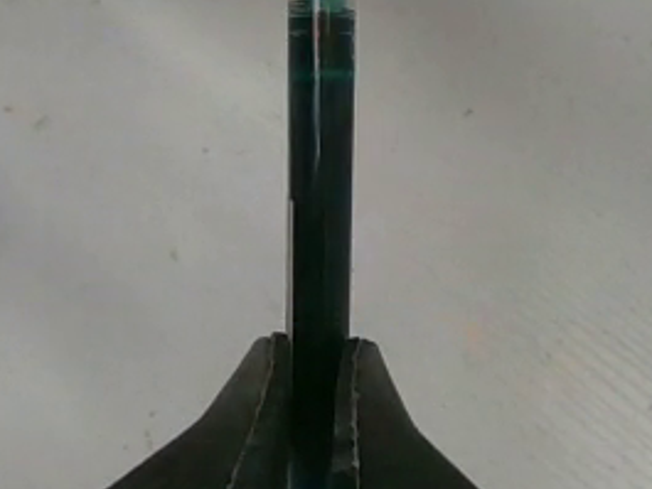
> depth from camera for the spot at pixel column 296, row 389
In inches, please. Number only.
5.5
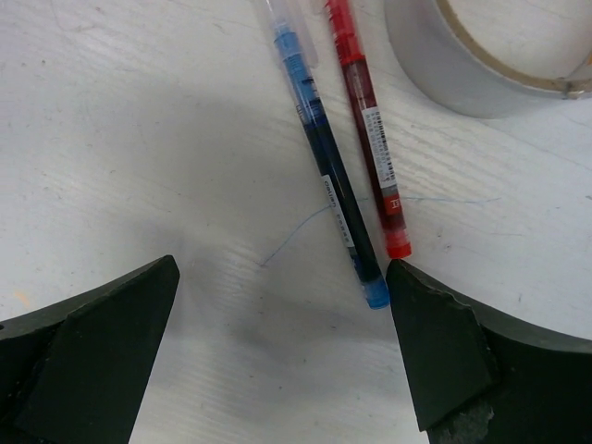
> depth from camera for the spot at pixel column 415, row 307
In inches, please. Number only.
4.6
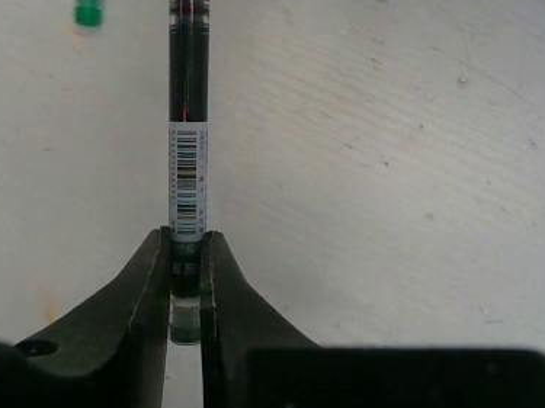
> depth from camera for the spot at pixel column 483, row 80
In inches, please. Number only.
8.0
